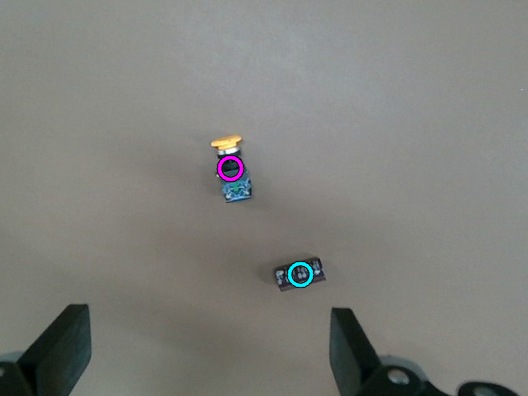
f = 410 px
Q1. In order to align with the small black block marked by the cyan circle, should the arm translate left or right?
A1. right

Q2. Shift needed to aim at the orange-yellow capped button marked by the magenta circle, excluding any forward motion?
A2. right 0.1 cm, up 1.8 cm

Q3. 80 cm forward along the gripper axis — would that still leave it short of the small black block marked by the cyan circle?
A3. no

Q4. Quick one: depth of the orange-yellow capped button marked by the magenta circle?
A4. about 52.0 cm

